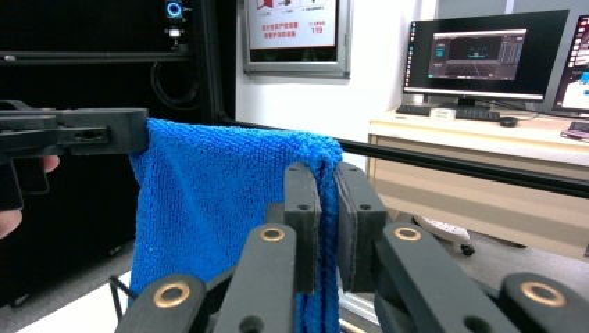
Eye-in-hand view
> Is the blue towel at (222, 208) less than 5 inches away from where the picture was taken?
no
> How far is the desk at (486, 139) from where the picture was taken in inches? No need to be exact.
Estimated at 43 inches.
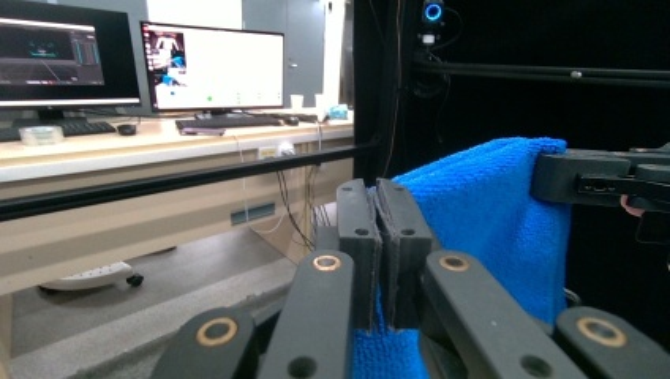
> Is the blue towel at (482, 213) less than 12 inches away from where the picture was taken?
yes
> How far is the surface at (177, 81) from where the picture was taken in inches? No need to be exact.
Estimated at 58 inches.
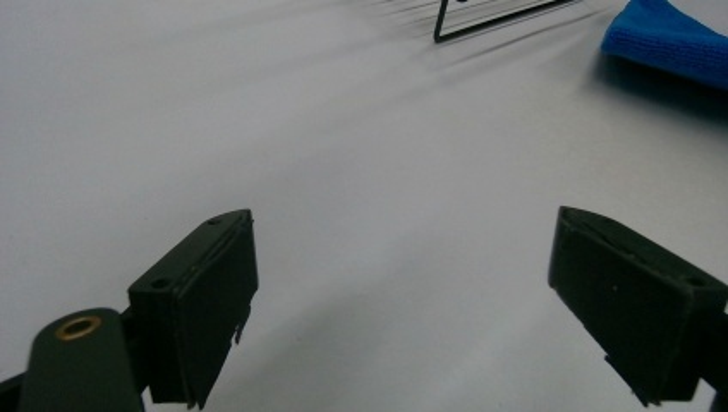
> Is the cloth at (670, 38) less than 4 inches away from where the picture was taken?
no
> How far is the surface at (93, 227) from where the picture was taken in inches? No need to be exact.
Estimated at 6 inches.
